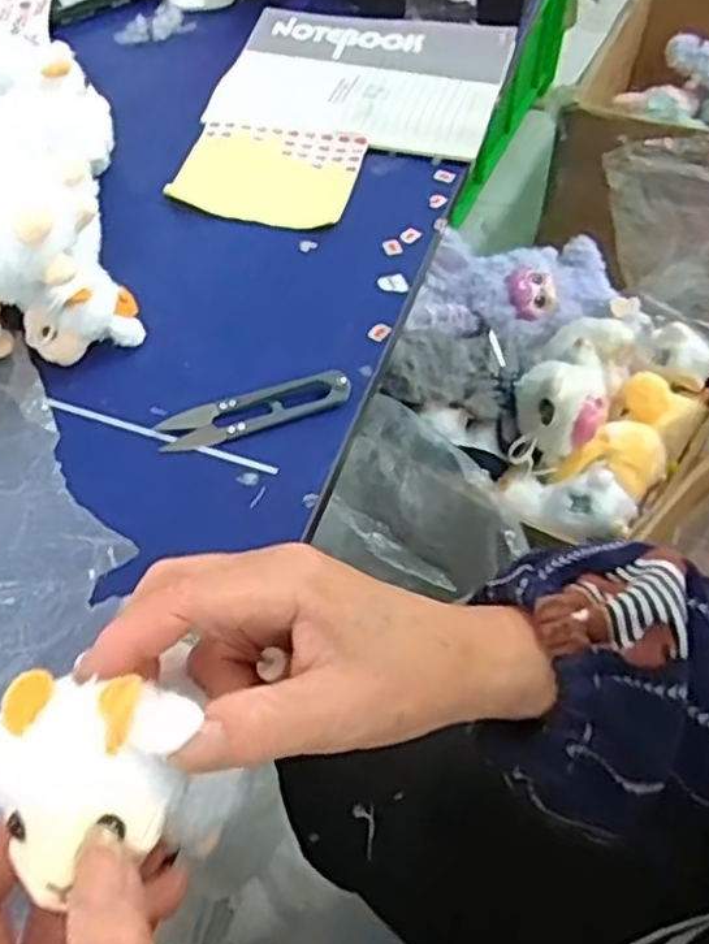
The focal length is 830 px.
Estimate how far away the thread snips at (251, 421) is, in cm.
44.3
